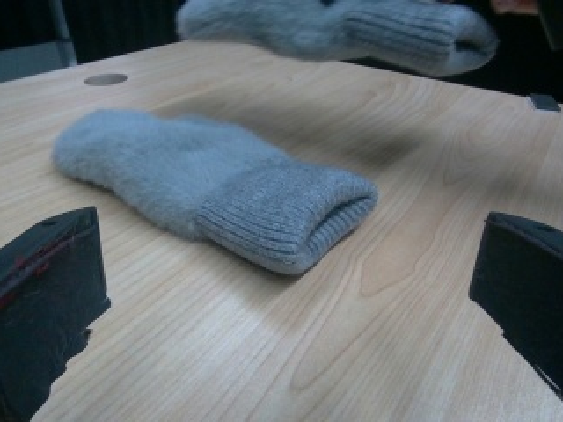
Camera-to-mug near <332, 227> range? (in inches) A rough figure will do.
No mug in view.
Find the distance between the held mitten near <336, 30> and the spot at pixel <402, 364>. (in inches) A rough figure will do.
7
